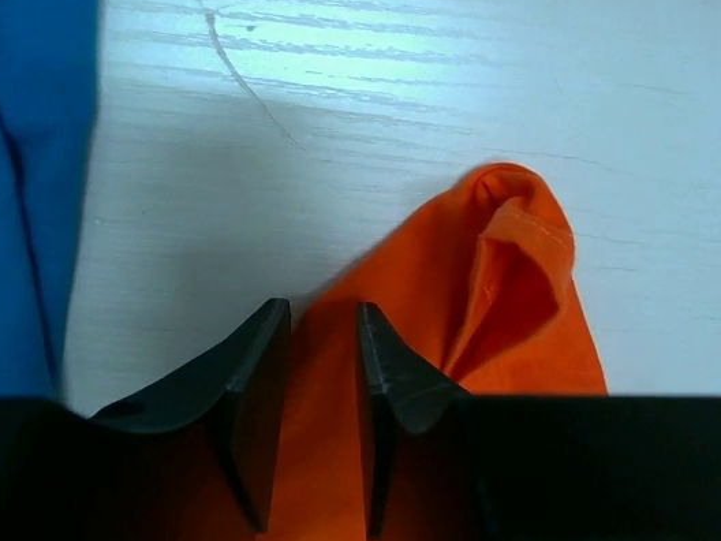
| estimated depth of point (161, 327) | 5.9 in |
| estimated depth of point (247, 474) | 3.7 in |
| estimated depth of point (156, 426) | 2.5 in |
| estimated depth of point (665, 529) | 1.2 in |
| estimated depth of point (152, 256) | 5.6 in |
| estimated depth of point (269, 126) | 5.5 in |
